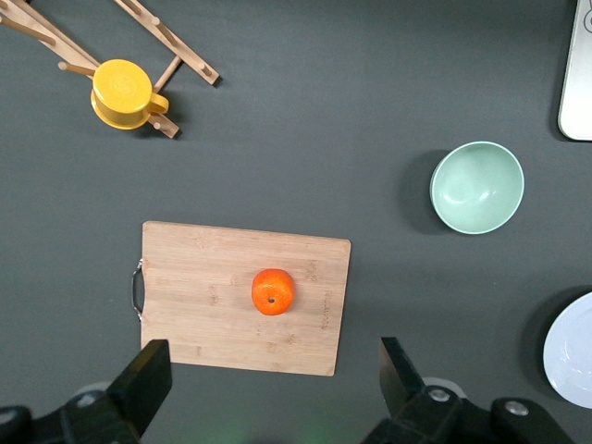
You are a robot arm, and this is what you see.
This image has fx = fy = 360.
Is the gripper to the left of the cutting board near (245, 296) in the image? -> No
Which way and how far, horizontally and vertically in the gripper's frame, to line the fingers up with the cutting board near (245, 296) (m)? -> 0.078 to the left and 0.090 down
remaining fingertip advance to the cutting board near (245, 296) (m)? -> 0.418
